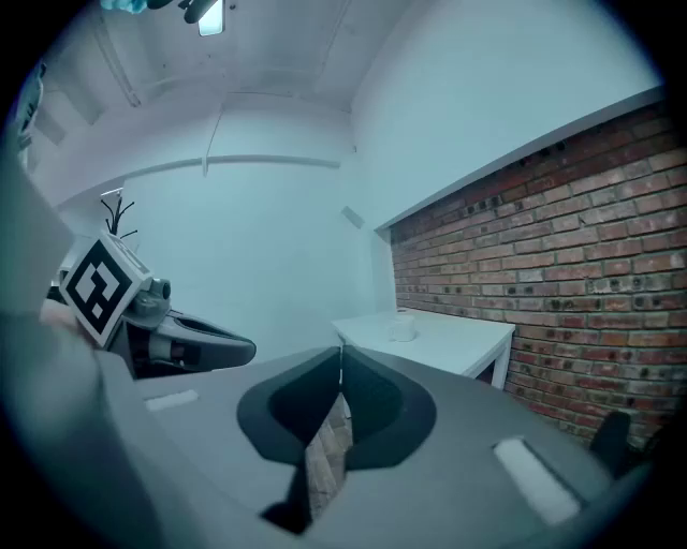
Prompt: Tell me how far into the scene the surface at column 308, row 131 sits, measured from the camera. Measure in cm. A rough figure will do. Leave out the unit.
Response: 125

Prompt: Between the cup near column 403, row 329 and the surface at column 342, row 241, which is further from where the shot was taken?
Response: surface at column 342, row 241

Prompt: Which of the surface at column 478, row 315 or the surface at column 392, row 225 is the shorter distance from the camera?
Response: surface at column 478, row 315

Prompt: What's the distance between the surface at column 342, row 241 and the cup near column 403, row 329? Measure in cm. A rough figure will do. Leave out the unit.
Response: 91

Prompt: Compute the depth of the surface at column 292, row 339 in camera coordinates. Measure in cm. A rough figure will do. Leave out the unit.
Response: 114

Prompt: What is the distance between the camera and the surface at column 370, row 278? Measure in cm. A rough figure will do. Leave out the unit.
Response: 127

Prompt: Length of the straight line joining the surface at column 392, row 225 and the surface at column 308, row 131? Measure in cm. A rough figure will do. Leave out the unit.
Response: 122

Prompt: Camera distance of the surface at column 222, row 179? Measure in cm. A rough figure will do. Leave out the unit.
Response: 102

